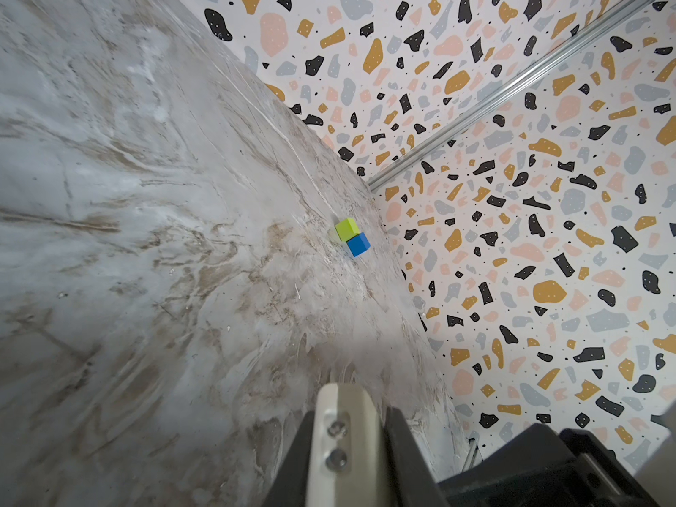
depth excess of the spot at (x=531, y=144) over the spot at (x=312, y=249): 32 cm
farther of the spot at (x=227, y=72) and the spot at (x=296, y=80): The spot at (x=296, y=80)
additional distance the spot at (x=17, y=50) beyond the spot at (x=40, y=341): 6 cm
